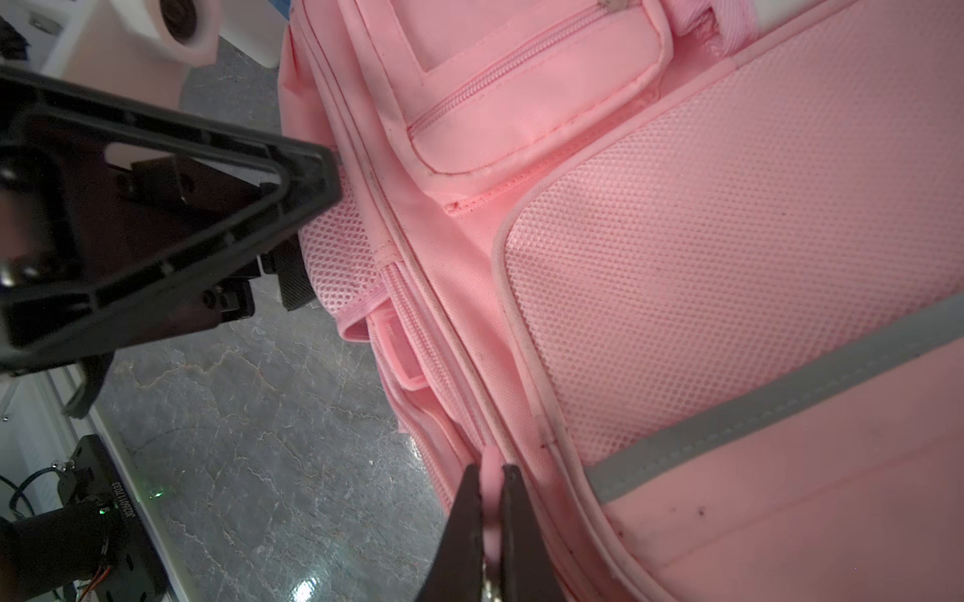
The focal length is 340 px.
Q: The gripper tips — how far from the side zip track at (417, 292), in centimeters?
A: 6.6 cm
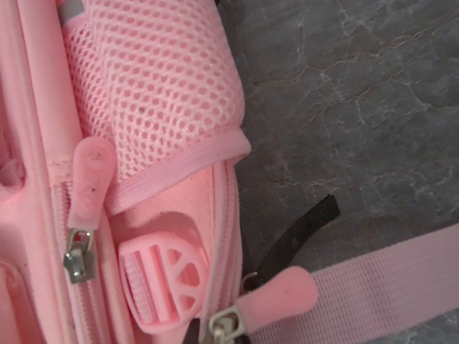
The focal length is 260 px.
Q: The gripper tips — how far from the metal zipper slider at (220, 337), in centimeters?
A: 1.8 cm
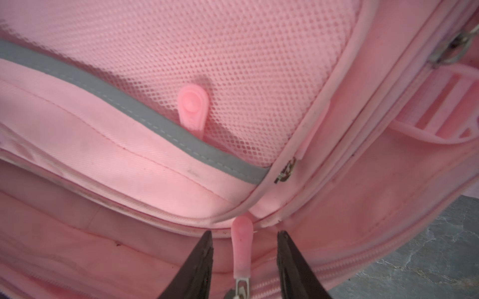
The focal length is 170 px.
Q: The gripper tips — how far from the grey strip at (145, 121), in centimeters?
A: 7.9 cm
